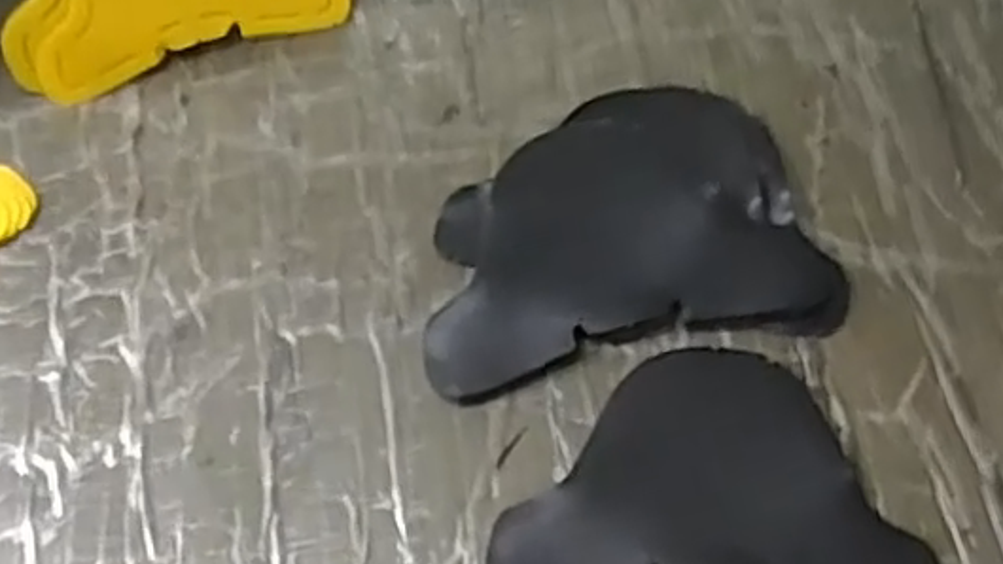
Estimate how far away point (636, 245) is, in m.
0.419
